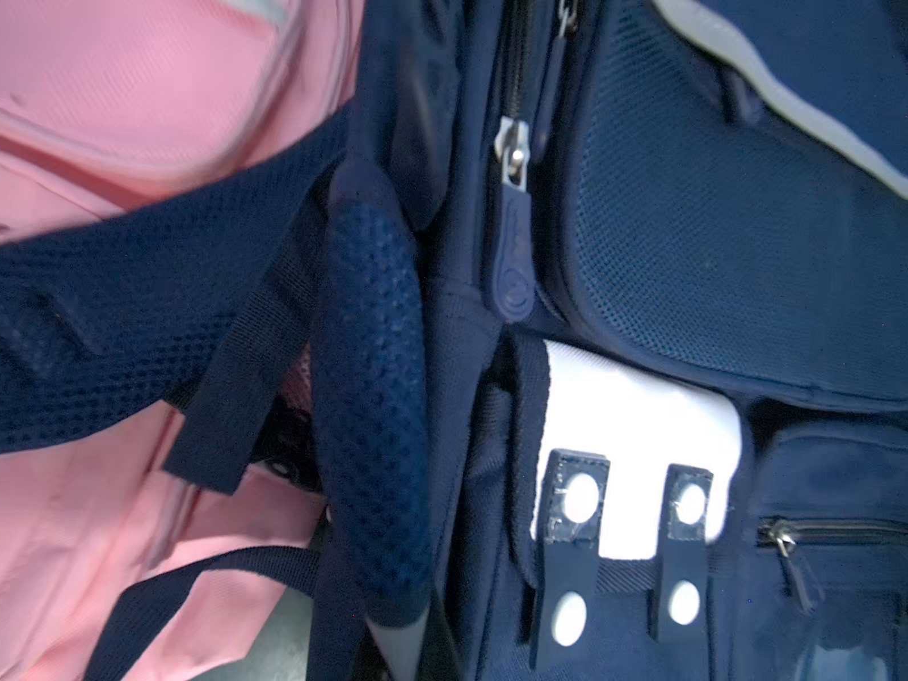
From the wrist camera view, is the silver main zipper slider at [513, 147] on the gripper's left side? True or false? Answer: False.
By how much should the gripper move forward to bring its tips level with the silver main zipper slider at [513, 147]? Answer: 3.3 cm.
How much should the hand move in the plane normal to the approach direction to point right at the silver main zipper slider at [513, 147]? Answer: 2.4 cm right and 8.8 cm up.
